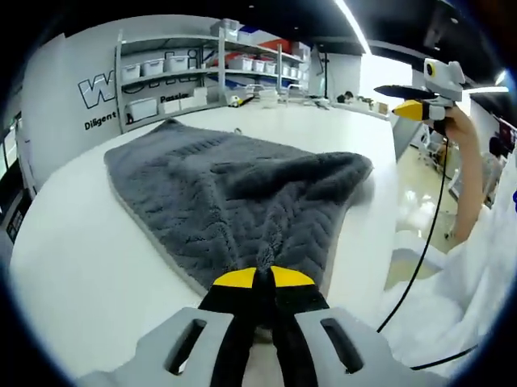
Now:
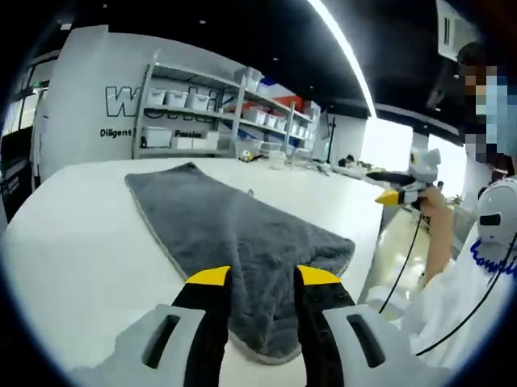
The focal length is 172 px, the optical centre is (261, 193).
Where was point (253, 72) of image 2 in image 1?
[229, 22]
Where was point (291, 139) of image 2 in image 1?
[283, 80]
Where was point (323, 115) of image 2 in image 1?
[314, 53]
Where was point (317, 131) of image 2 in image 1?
[310, 70]
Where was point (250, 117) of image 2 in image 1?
[235, 66]
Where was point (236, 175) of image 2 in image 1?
[223, 120]
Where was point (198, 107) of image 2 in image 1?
[178, 68]
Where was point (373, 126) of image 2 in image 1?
[369, 63]
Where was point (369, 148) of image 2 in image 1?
[367, 84]
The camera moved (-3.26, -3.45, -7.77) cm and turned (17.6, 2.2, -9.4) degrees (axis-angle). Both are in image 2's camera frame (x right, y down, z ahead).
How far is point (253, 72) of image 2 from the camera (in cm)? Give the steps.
In image 1: (229, 22)
Lens distortion: too large to triangulate
Depth ≈ 250.6 cm
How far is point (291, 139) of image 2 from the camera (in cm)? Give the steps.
In image 1: (283, 80)
Lens distortion: too large to triangulate
Depth ≈ 470.0 cm
